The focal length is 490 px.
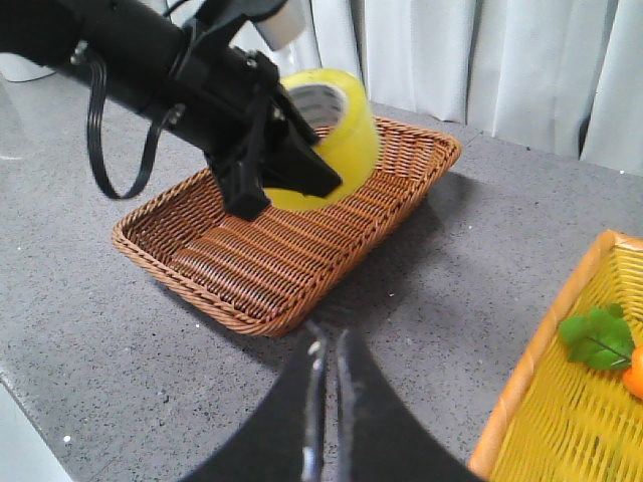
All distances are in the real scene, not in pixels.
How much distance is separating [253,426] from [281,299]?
0.403 meters

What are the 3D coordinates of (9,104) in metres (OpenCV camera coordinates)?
(-0.626, -0.249, 0.983)

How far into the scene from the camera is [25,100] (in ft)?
3.238

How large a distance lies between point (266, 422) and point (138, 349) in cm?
43.4

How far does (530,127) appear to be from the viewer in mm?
626

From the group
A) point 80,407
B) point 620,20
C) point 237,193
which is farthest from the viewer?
point 620,20

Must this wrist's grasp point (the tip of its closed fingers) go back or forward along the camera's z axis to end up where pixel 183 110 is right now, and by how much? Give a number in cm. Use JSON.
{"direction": "forward", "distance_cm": 15.4}

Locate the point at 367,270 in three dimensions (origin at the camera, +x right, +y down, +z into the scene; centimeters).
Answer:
(4.4, 4.2, 51.1)

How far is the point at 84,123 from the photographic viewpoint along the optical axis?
873 millimetres

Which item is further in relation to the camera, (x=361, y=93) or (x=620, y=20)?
(x=620, y=20)

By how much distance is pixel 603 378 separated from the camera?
0.380 m

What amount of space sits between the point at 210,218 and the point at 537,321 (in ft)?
1.194

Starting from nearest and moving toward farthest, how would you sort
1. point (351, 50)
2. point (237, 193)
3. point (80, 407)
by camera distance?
point (237, 193) < point (80, 407) < point (351, 50)

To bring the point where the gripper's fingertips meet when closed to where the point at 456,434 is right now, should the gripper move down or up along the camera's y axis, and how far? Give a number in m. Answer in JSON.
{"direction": "down", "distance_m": 0.121}

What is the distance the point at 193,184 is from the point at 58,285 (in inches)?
7.34

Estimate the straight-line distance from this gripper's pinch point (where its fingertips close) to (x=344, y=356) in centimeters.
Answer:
2.1

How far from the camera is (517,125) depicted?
2.089ft

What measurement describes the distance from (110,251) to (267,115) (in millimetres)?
380

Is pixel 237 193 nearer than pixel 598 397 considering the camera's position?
Yes

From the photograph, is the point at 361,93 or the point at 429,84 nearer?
the point at 361,93

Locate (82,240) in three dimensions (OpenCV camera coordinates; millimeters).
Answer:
(-300, 12, 612)

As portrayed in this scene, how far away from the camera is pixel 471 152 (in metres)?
0.655

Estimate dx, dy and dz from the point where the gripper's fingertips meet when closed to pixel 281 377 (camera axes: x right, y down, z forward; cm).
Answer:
(-0.9, -0.5, -2.8)

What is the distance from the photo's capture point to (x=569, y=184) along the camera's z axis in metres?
0.579

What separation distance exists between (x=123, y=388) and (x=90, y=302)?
0.128m

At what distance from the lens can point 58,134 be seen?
2.800 feet

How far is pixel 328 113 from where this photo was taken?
0.393 meters
